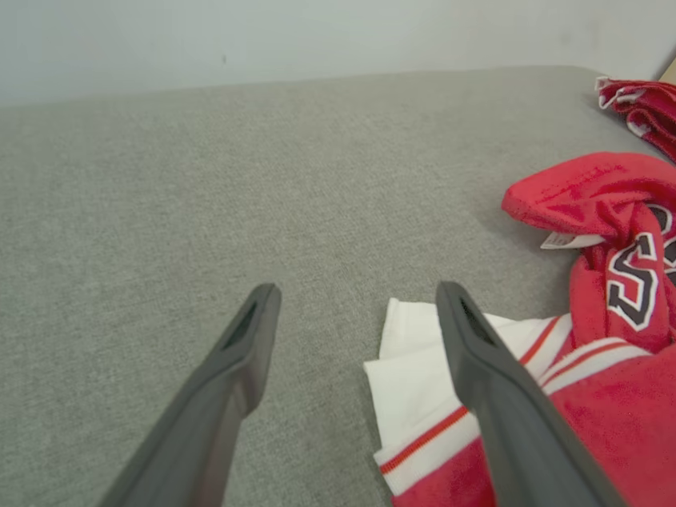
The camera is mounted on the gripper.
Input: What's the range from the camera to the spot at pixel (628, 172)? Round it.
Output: approximately 23 cm
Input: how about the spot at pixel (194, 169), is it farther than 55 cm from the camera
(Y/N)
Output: N
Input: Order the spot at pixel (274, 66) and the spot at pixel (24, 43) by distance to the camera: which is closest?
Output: the spot at pixel (24, 43)
